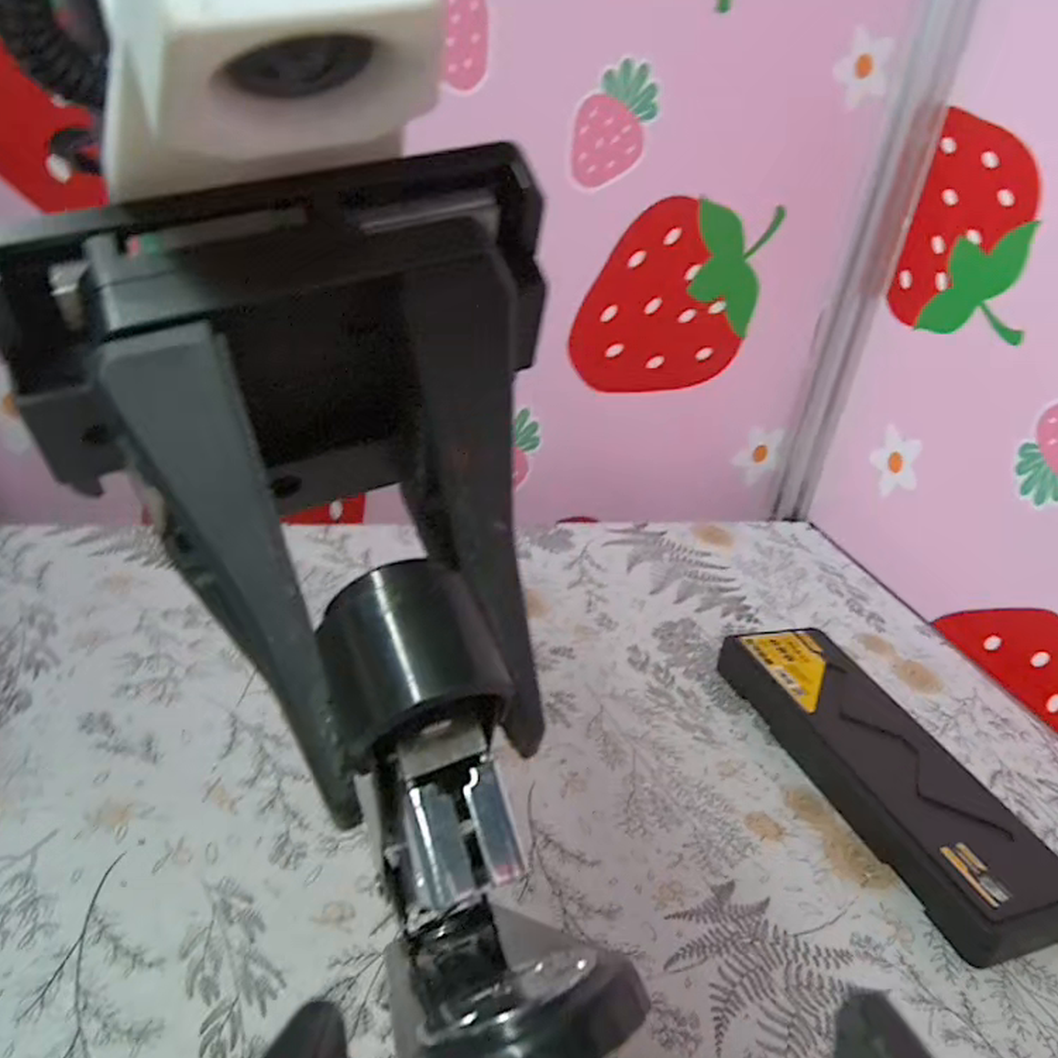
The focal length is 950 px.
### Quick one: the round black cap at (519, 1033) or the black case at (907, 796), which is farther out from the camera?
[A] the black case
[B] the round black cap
A

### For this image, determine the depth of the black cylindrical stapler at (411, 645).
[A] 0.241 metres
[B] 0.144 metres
B

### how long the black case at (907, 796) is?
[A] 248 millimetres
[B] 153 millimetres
A

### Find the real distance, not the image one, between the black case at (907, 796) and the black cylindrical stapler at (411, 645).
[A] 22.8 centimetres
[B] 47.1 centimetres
B

